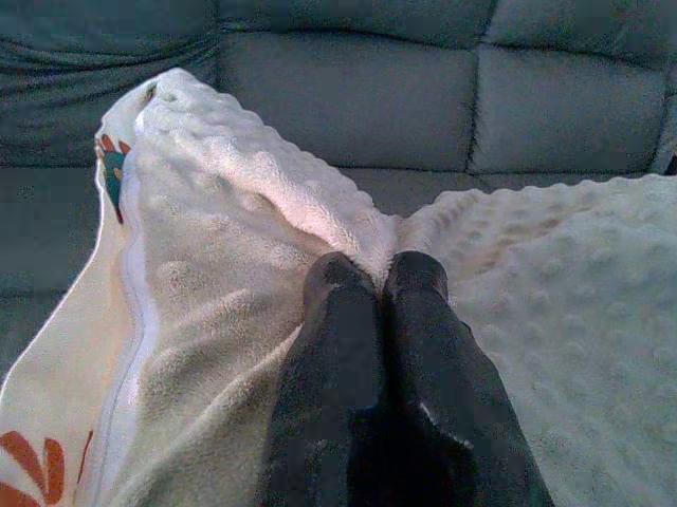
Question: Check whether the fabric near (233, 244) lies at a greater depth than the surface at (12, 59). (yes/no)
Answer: no

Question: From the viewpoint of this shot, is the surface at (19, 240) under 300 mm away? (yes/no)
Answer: no

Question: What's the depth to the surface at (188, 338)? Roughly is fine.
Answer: 9 cm

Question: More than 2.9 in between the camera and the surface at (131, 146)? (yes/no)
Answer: yes

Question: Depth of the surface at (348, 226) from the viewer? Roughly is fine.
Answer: 11 cm

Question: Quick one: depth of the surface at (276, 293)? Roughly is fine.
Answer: 10 cm

